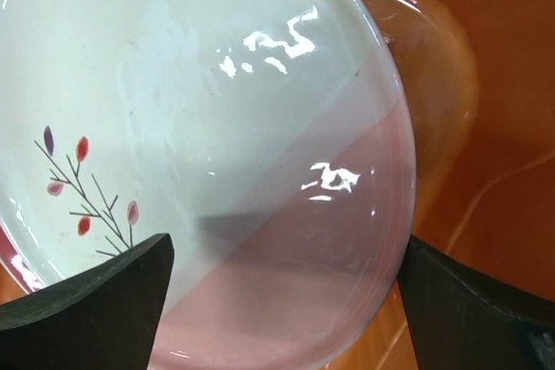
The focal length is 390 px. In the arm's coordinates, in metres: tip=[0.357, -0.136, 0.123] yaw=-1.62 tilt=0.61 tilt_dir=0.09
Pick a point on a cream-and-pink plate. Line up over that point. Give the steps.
Cream-and-pink plate: at (201, 95)
Where the gripper would land: (281, 242)
Gap right in the picture ≈ -0.026 m
Gap up in the picture ≈ 0.054 m
Picture right, in the arm's axes = (cos(yaw), sin(yaw)) = (cos(-1.62), sin(-1.62)) = (-0.049, -0.999)
Picture up, in the arm's axes = (-sin(yaw), cos(yaw)) = (0.999, -0.049)
Move = gap right * picture right + gap up * picture up = -0.026 * (-0.049, -0.999) + 0.054 * (0.999, -0.049) = (0.055, 0.023) m
Goal = tip + move = (0.357, -0.136) + (0.055, 0.023) = (0.412, -0.113) m
Distance to move = sqrt(0.055^2 + 0.023^2) = 0.060 m
Already lined up (within 0.02 m)? 0.060 >= 0.02, so no
